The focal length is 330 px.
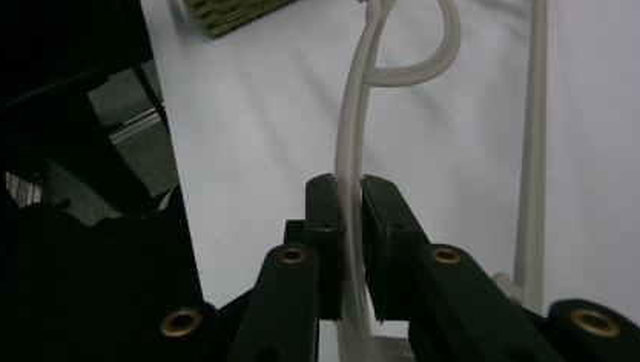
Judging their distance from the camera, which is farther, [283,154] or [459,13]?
[459,13]

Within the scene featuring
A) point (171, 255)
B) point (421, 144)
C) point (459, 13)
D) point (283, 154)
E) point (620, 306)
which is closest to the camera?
point (620, 306)

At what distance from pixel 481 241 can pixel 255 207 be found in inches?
5.57

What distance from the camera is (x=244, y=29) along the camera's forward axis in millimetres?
342

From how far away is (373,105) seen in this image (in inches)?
9.90

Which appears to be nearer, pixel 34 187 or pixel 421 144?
pixel 421 144

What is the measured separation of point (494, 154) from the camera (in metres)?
0.208

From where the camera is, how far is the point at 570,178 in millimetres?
189

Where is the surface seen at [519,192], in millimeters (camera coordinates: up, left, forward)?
(-7, -115, 192)

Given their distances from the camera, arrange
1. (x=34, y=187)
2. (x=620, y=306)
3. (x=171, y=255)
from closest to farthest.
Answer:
(x=620, y=306) < (x=171, y=255) < (x=34, y=187)

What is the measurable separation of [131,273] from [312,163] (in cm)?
19.4

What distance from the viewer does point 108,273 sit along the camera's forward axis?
284 mm

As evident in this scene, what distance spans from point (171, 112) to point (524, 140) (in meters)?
0.282

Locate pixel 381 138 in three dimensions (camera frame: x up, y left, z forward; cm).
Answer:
(2.9, -4.3, 23.4)

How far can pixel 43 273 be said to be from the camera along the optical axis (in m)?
0.275

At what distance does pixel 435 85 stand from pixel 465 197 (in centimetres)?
9.4

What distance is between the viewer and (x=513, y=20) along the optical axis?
10.30 inches

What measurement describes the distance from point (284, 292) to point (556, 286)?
0.164 metres

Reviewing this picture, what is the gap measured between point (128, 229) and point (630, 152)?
16.54 inches

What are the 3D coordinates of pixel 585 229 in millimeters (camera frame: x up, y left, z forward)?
(-25, -139, 174)

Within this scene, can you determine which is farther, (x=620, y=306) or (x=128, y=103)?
(x=128, y=103)

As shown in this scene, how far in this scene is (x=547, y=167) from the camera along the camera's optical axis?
195 millimetres

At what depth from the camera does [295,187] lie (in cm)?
23.0
